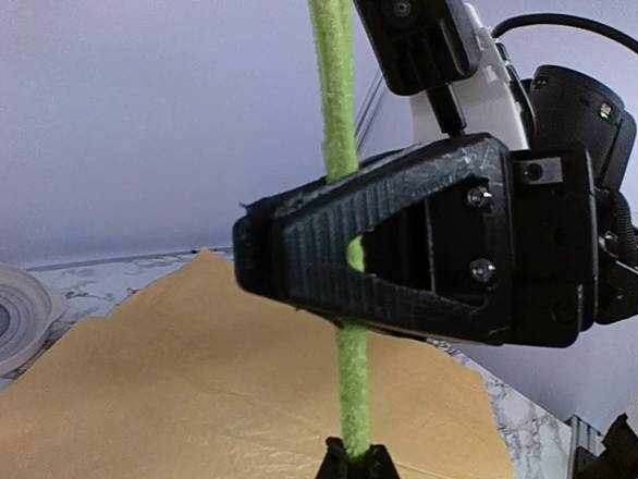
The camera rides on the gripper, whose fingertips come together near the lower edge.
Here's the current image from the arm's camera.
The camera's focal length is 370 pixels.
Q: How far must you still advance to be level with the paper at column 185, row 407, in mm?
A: About 170 mm
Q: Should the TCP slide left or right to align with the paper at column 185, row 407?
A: Left
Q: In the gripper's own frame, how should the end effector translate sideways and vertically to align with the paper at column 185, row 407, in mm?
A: Left 169 mm; down 170 mm
